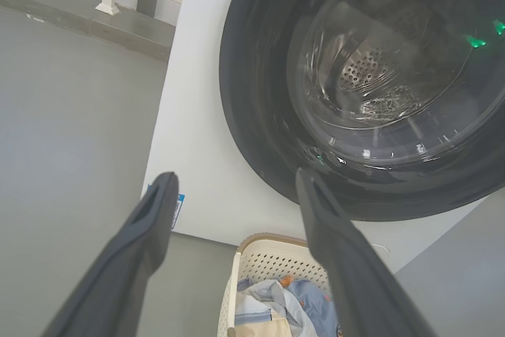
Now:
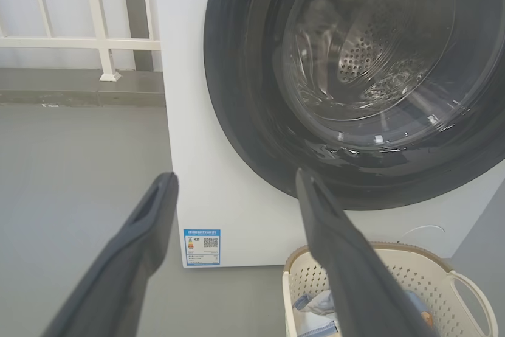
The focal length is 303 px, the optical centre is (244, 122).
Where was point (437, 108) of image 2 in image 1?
[427, 138]
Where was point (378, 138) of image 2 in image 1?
[366, 153]
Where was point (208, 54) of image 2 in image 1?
[237, 17]
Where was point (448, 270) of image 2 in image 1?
hidden
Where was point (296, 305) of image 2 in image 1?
[237, 286]
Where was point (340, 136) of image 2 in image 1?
[331, 141]
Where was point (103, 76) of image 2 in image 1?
[99, 6]
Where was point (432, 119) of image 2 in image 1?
[419, 148]
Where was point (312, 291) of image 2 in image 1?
[255, 277]
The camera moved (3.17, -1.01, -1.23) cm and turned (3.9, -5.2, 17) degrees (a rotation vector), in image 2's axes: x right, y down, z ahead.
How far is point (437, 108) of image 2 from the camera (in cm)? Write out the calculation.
In image 1: (427, 138)
Lens distortion: small
Corrected for the turn = (427, 138) rotated by (-3.9, 5.2, -17) degrees = (466, 98)
Parallax in x = 466 - 437 = 29 px
Pixels from centre = 466 - 244 = 222 px
Depth = (focal length × move right - pixels from centre × move ahead) / parallax = (303 × 3.17 - 222 × (-1.23)) / 29 = (960.51 - (-273.06)) / 29 = 1233.57 / 29 = 42.5 cm
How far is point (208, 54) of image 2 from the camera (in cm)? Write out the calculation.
In image 1: (237, 17)
Lens distortion: small
Corrected for the turn = (237, 17) rotated by (-3.9, 5.2, -17) degrees = (237, 42)
Parallax in x = 237 - 208 = 29 px
Pixels from centre = 237 - 244 = -7 px
Depth = (focal length × move right - pixels from centre × move ahead) / parallax = (303 × 3.17 - (-7) × (-1.23)) / 29 = (960.51 - 8.61) / 29 = 951.9 / 29 = 32.8 cm
